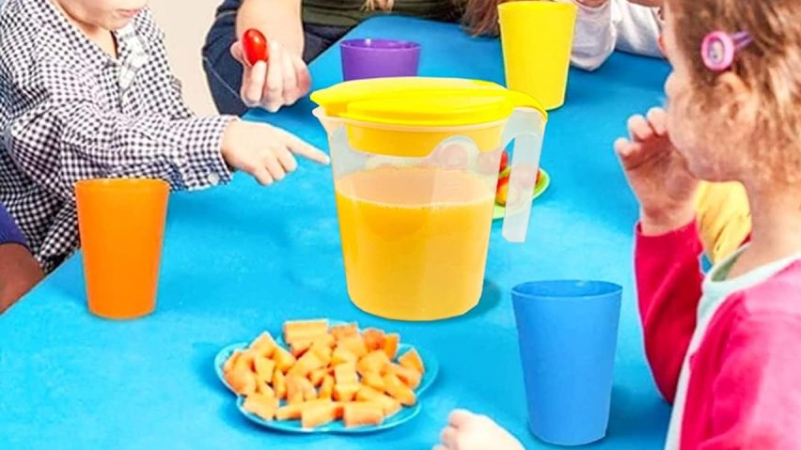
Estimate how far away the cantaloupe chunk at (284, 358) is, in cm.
187.3
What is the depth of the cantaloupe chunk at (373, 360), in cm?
188.0
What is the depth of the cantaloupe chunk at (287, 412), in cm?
181.8
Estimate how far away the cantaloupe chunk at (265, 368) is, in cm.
185.8
